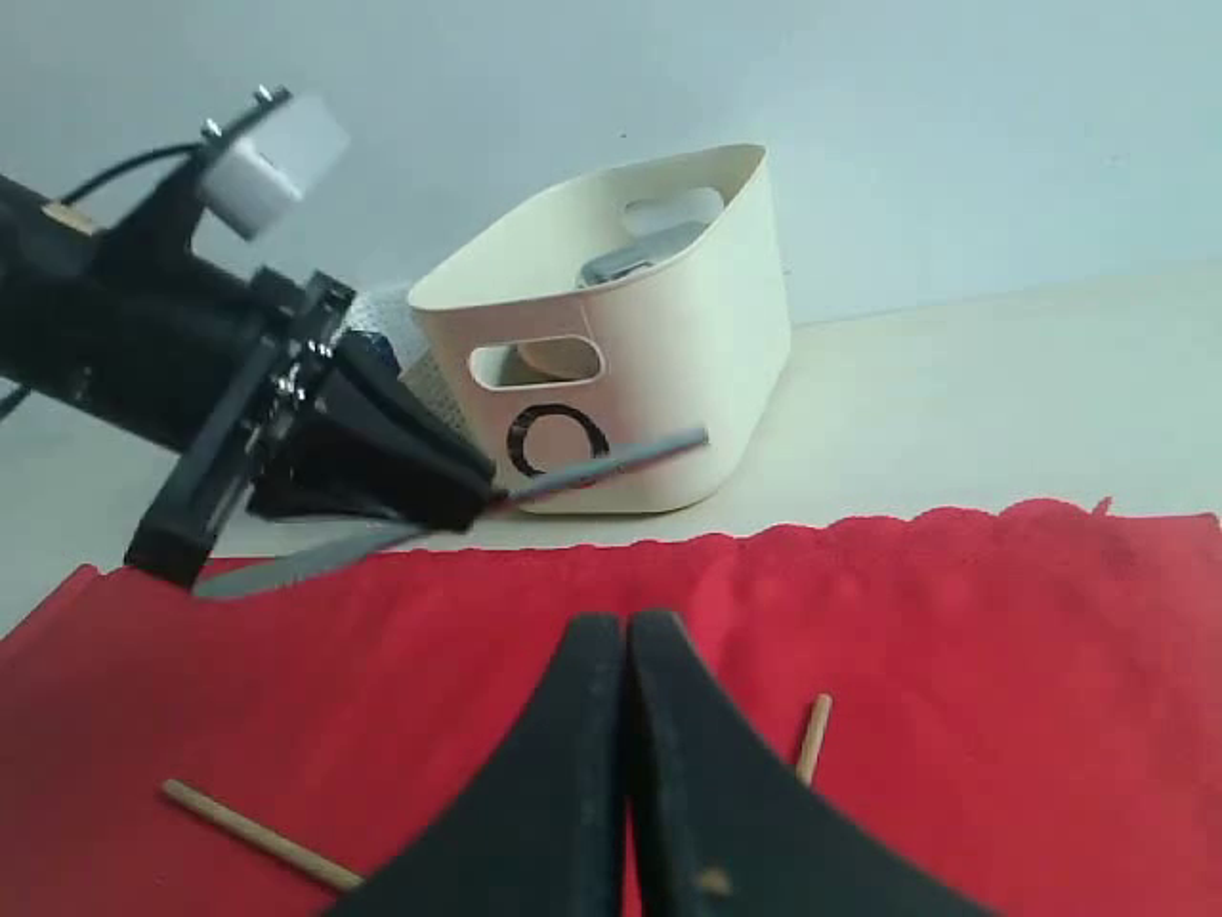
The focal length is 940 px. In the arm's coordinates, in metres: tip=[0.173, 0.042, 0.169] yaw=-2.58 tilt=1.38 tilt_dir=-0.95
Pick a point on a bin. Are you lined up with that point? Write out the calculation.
Bin: at (669, 365)
Going straight down, the gripper lands: below the image
Gap right in the image ≈ -0.004 m
Gap up in the image ≈ 0.347 m
Image right, in the arm's axes = (cos(yaw), sin(yaw)) = (cos(-2.58), sin(-2.58)) = (-0.846, -0.533)
Image up, in the arm's axes = (-sin(yaw), cos(yaw)) = (0.533, -0.846)
Move = gap right × image right + gap up × image up = -0.004 × (-0.846, -0.533) + 0.347 × (0.533, -0.846) = (0.188, -0.291) m
Target = tip + move = (0.173, 0.042) + (0.188, -0.291) = (0.361, -0.249) m
Length of the move = √(0.188² + (-0.291)²) = 0.346 m
Lined up (within 0.02 m)? 0.346 ≥ 0.02, so no
